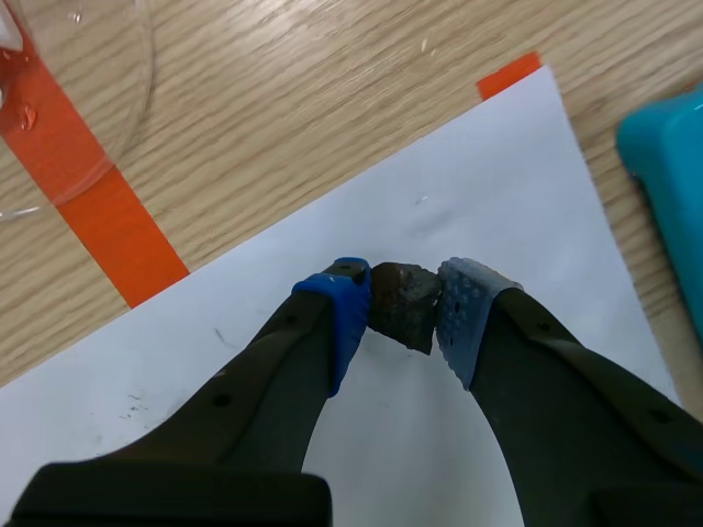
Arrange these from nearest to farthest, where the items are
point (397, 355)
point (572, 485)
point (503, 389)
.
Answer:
1. point (572, 485)
2. point (503, 389)
3. point (397, 355)

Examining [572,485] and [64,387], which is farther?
[64,387]

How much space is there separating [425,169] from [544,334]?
0.177 ft

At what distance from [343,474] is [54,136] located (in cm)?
12.8

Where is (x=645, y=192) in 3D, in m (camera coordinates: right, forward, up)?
(0.089, 0.131, 0.024)

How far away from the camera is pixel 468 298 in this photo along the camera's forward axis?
0.411 ft

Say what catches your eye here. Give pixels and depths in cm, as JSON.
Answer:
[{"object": "small dark grey mineral chunk", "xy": [401, 311], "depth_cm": 14.1}]

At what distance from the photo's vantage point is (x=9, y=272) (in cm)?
11.6

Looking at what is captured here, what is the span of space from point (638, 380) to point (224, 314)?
10.2 centimetres

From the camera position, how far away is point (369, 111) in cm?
11.8

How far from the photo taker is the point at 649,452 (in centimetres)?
6.8

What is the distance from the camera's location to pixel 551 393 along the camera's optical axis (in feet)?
0.304

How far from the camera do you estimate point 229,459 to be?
6.8cm

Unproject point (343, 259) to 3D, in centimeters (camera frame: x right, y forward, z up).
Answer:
(-0.3, 12.2, 0.3)

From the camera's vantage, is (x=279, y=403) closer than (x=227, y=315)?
Yes

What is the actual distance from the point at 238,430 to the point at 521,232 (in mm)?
97

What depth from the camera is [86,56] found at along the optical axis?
0.352ft

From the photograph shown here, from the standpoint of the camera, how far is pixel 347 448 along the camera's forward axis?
13.8cm
